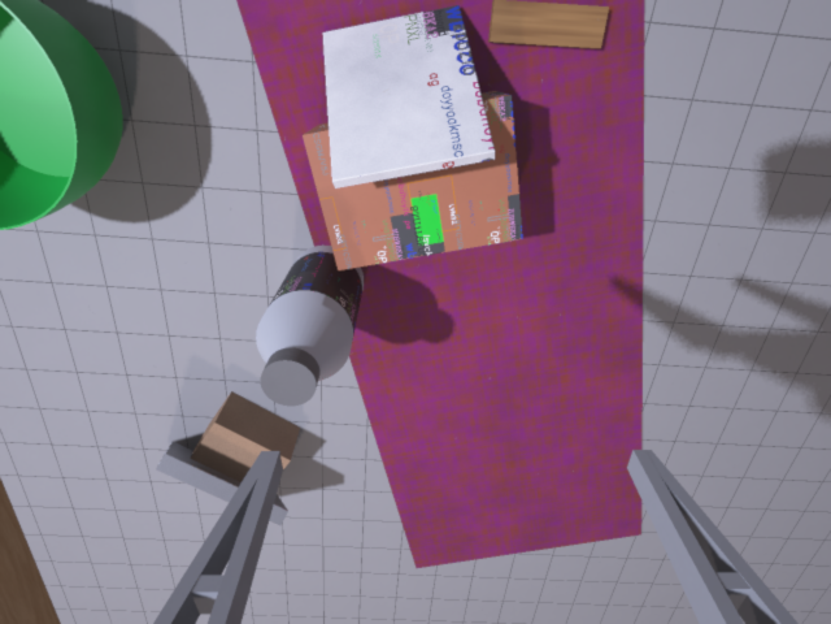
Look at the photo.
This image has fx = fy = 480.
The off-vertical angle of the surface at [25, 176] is 26 degrees.
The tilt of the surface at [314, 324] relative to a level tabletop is 60 degrees.
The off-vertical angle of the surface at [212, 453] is 90 degrees.
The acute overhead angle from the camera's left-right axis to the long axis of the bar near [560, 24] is 3 degrees.
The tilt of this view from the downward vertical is 27 degrees.
